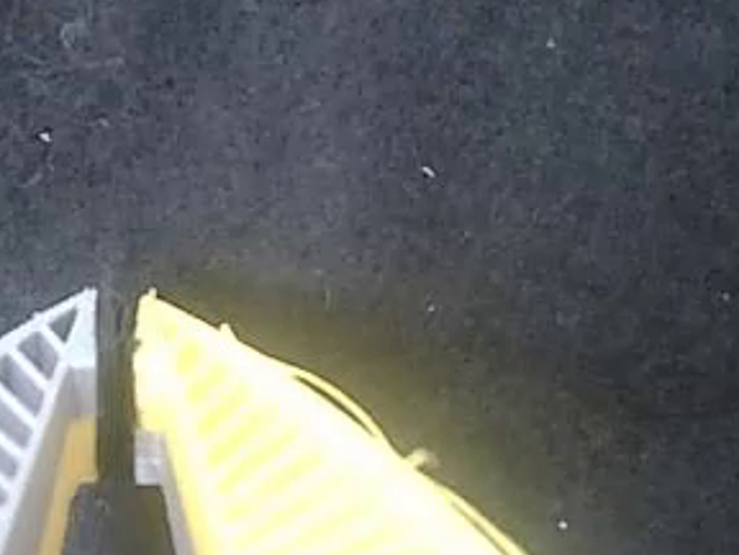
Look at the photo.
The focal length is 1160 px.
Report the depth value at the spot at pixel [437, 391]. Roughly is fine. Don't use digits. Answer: fourteen centimetres
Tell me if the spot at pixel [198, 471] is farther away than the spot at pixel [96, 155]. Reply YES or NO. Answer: NO
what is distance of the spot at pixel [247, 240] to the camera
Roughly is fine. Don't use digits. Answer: thirteen centimetres
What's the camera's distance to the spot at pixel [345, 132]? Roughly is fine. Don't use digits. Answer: thirteen centimetres
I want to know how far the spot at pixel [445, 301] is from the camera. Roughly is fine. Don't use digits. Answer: fourteen centimetres
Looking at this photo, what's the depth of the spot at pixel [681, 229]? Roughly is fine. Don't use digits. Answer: fourteen centimetres
